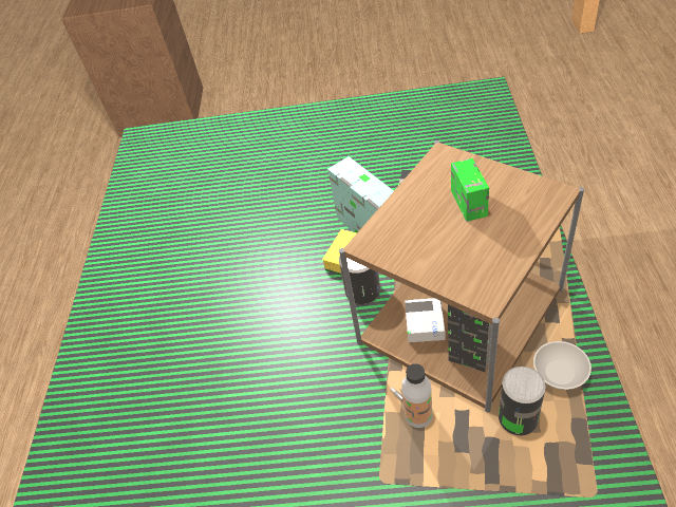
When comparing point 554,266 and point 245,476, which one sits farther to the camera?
point 554,266

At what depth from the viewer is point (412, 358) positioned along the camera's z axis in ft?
3.903

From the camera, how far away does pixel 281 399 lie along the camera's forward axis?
3.893ft

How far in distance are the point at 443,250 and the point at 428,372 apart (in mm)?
268

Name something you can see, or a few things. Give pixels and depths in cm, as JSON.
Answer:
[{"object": "bowl", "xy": [562, 364], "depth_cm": 115.2}, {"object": "box", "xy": [425, 320], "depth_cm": 120.5}, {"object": "bottle", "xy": [417, 396], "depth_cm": 103.4}]

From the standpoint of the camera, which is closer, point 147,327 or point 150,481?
point 150,481

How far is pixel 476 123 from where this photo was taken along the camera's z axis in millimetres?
1639

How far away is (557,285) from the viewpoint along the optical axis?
1254mm

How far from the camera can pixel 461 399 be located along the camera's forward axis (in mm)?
1138

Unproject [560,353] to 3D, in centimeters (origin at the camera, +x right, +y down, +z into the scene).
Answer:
(40.4, 18.1, 116.0)

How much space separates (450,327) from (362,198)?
1.133 feet

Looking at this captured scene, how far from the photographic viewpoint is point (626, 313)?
2222 millimetres

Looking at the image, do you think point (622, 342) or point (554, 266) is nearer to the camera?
point (554, 266)

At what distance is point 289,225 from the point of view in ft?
4.869

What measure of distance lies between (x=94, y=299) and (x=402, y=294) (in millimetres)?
681

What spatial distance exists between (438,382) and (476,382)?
68 mm

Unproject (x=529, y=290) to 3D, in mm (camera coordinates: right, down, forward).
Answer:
(377, 74, 1255)

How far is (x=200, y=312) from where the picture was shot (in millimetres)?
1350
